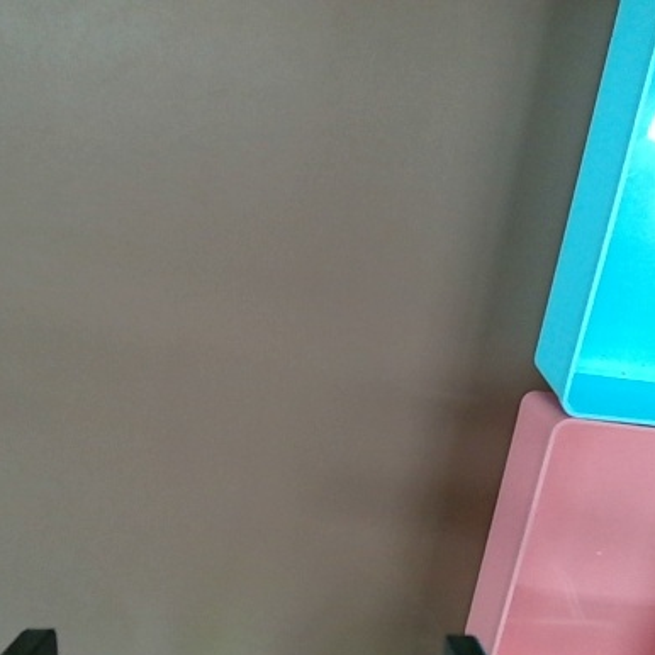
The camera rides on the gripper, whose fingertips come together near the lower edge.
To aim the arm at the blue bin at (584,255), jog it 22.7 cm right and 13.7 cm up.
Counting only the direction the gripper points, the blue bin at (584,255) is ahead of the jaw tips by 34.1 cm.
